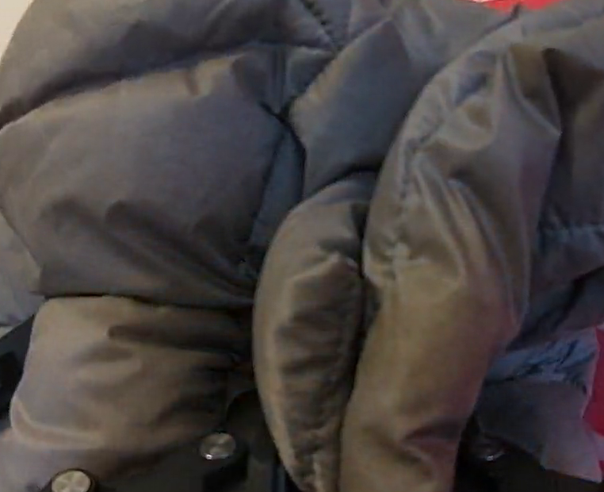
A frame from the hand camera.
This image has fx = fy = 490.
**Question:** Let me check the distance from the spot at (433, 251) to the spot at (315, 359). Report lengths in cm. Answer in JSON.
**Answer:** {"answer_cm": 2.4}

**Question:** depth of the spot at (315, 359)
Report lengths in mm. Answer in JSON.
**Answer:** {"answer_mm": 72}

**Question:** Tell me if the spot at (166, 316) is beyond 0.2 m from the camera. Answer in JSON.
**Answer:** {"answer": false}

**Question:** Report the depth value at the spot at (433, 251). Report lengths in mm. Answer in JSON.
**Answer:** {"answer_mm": 65}

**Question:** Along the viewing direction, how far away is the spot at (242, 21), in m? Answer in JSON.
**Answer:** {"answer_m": 0.090}

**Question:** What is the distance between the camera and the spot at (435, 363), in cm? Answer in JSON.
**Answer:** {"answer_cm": 6.2}

